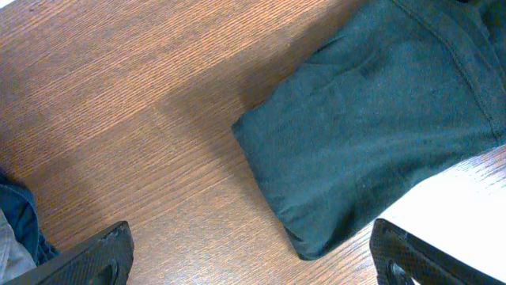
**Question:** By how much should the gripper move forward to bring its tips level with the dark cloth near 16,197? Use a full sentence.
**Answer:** To be level with the dark cloth near 16,197, the gripper must still advance 0.122 m.

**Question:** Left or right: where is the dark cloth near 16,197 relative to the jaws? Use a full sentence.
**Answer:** Relative to the gripper, the dark cloth near 16,197 is on the left.

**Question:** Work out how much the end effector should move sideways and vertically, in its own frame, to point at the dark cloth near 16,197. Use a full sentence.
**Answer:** Aligning the claw with the dark cloth near 16,197 in the end effector's frame takes 0.224 m left and 0.080 m down.

